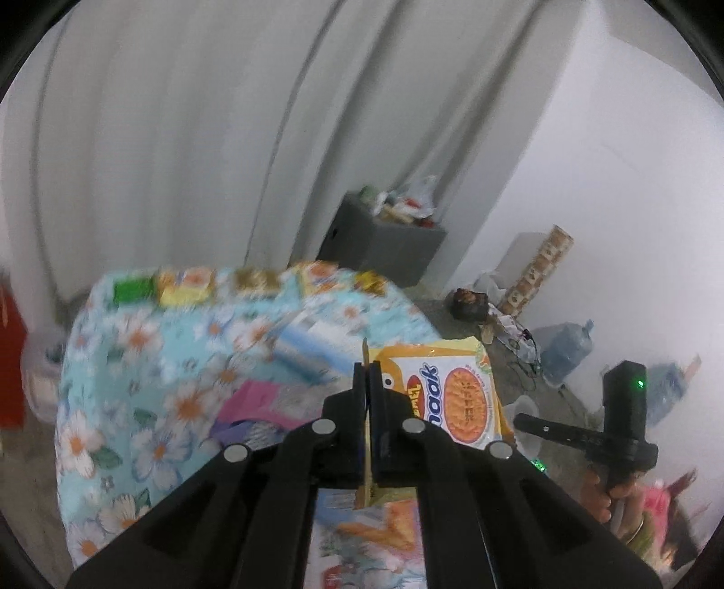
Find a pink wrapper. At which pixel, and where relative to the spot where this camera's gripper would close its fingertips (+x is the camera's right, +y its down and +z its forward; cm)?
[258,399], offset (-9.2, 5.0, 9.5)

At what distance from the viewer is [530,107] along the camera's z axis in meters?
1.009

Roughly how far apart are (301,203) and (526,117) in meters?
1.265

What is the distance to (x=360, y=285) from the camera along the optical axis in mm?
516

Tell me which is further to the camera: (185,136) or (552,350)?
(552,350)

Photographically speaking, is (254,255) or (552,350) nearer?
(254,255)

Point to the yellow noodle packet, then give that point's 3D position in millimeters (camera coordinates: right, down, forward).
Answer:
(457, 399), at (48, 48, 128)

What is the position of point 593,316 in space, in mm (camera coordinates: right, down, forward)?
(1496, 86, 1353)

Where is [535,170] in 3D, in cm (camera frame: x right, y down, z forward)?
(101.9, -78.4, 128.0)

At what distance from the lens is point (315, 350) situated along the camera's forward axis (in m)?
0.320

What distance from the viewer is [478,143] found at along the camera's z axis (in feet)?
4.344

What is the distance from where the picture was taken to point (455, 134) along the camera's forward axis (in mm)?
1329

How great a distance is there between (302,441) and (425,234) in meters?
1.374

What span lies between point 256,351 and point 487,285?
172.8 cm

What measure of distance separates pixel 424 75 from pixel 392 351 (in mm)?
1375

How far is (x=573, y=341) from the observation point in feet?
4.361

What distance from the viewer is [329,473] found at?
6.6 centimetres

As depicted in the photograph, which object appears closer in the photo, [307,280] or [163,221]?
[307,280]

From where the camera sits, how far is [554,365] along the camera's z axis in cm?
141.7
